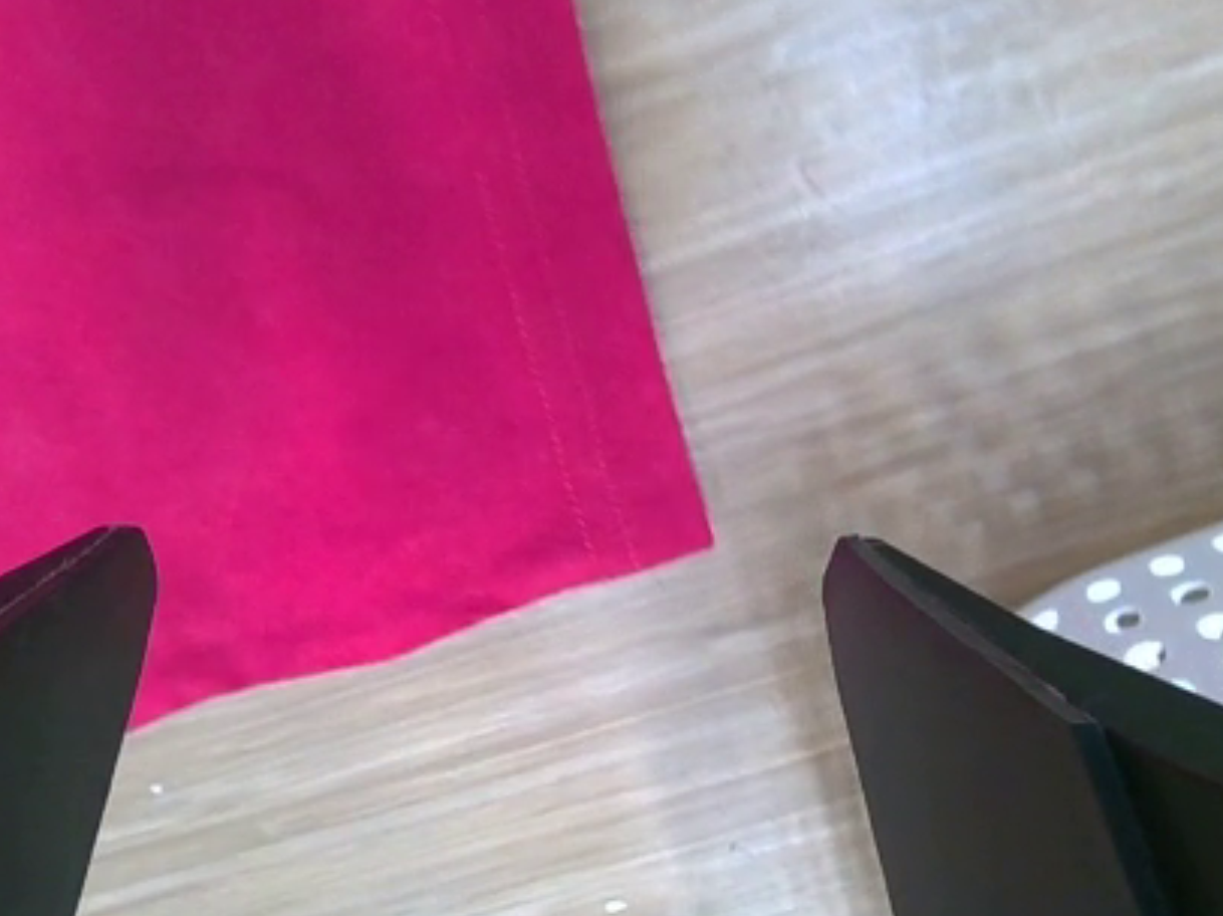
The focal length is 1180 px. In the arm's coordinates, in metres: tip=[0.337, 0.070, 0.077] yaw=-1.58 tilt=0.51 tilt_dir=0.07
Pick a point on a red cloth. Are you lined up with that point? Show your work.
Red cloth: at (64, 116)
Where the gripper would land: (501, 395)
Gap right in the picture ≈ -0.071 m
Gap up in the picture ≈ 0.048 m
Picture right, in the arm's axes = (cos(yaw), sin(yaw)) = (cos(-1.58), sin(-1.58)) = (-0.009, -1.000)
Picture up, in the arm's axes = (-sin(yaw), cos(yaw)) = (1.000, -0.009)
Move = gap right · picture right + gap up · picture up = -0.071 · (-0.009, -1.000) + 0.048 · (1.000, -0.009) = (0.049, 0.071) m
New position = tip + move = (0.337, 0.070) + (0.049, 0.071) = (0.386, 0.141) m
Distance to move = √(0.049² + 0.071²) = 0.086 m
Lined up (within 0.02 m)? 0.086 ≥ 0.02, so no
